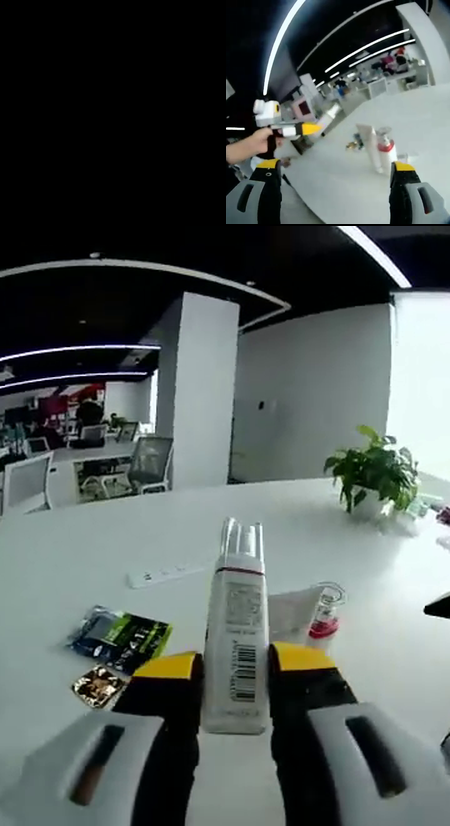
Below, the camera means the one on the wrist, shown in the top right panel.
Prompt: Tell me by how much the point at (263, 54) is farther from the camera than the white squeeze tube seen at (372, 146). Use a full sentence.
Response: The point at (263, 54) is farther from the camera than the white squeeze tube seen at (372, 146) by 59.2 inches.

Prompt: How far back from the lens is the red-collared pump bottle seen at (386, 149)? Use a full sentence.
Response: In this image, the depth of the red-collared pump bottle seen at (386, 149) is roughly 8.1 inches.

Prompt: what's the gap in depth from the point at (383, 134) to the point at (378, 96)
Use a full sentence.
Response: From the camera, the point at (378, 96) is more distant than the point at (383, 134) by 65.5 inches.

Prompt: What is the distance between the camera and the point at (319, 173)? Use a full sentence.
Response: The depth at the point at (319, 173) is 15.3 inches.

